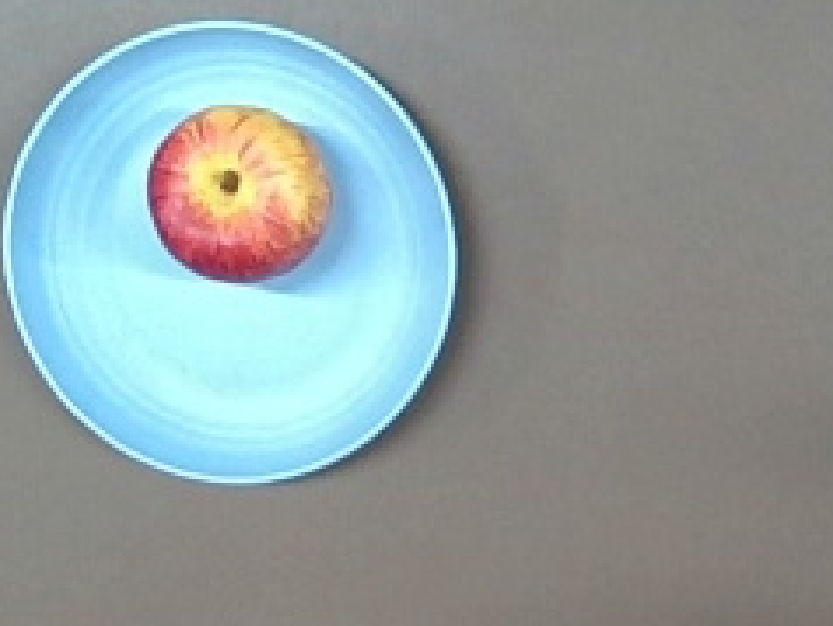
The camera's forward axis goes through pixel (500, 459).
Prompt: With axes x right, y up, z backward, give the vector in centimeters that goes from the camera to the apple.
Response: (-10.5, 10.7, -53.8)

